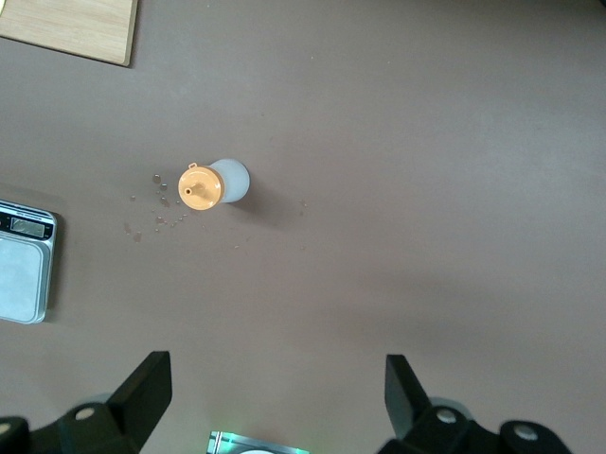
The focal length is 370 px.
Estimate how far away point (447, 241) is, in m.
0.616
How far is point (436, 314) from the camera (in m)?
0.642
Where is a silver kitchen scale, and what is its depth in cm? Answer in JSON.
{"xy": [28, 229], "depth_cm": 60.4}
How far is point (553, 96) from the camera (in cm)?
56.8
